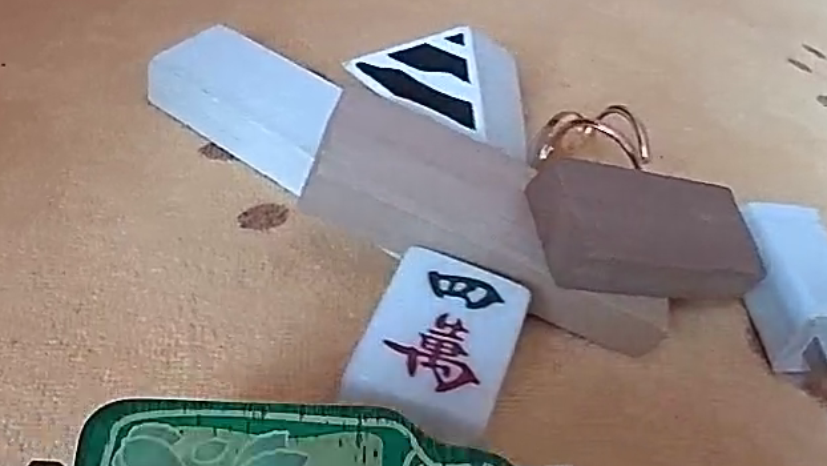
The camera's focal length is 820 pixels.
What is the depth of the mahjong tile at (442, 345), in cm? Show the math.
Physical size ≈ 2.9 cm
Endpoints: (371, 317), (508, 371)
Size in pixels = √((508 − 371)² + (371 − 317)²) = 147 px
Distance from the camera = focal length × physical size / size in pixels = 820 × 2.9 / 147 = 16.2 cm
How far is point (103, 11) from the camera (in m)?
0.266
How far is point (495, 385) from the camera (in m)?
0.152
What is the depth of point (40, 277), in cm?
18.4
